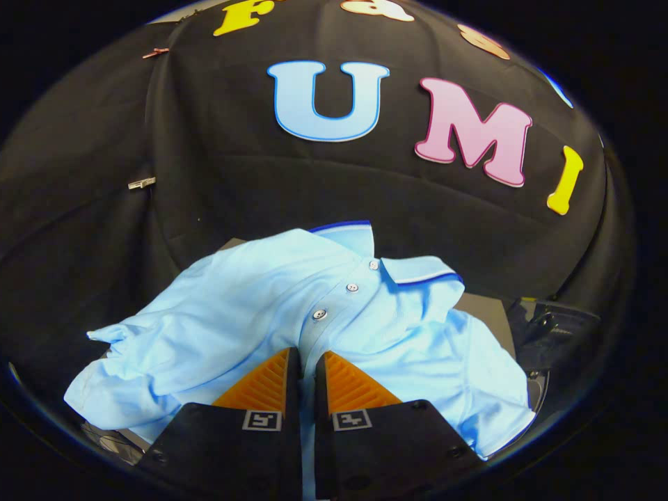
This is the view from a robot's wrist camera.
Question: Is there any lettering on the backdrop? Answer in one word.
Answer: Yes

Question: what depth is pixel (439, 180) at
A rough figure will do.
Answer: 57 cm.

Question: please estimate depth for the black cloth wall at (247, 188)
A rough figure will do.
Answer: 64 cm.

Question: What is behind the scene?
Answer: A black cloth backdrop

Question: How far does pixel (476, 150) lie from the point of view of this shot? A rough figure will do.
Answer: 49 cm.

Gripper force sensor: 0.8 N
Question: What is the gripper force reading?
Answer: The gripper force sensor reads 0.8 N.

Question: distance camera pixel (447, 172)
A rough figure will do.
Answer: 55 cm.

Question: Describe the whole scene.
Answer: A light-blue collared shirt with a few buttons lies in front of a black cloth backdrop. Colorful letters, including a blue U and a pink M, are attached to the cloth. A gripper with two black and orange fingers reaches in from the bottom.

